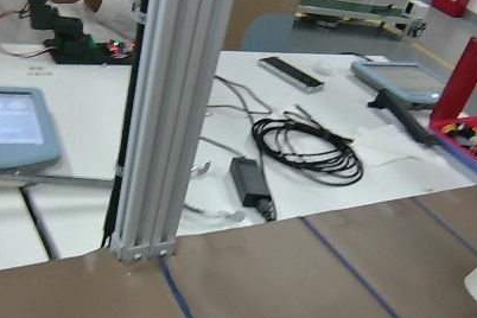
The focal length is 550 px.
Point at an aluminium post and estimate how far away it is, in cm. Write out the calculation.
Pixel: (167, 89)
Endpoints: (136, 87), (207, 102)
Apparent size = √((207 - 136)² + (102 - 87)²) = 73 px
Physical size ≈ 6.6 cm
Distance = focal length · physical size / apparent size = 550 · 6.6 / 73 = 49.7 cm
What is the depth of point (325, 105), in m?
1.287
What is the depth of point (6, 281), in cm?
54.4
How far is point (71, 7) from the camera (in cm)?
129.3
